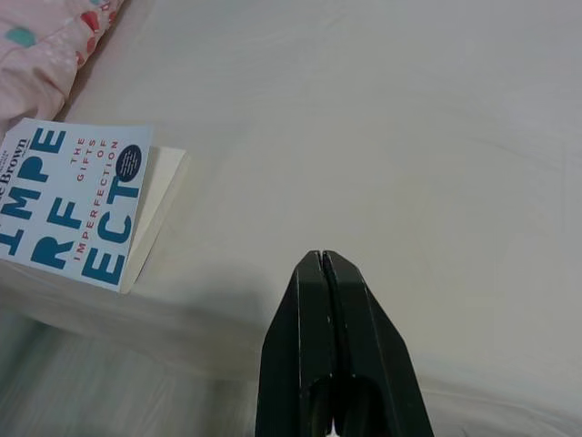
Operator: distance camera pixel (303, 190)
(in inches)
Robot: 13.2 in
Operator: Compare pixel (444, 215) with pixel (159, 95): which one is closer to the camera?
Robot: pixel (444, 215)
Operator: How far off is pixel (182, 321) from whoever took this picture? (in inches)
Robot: 12.1 in
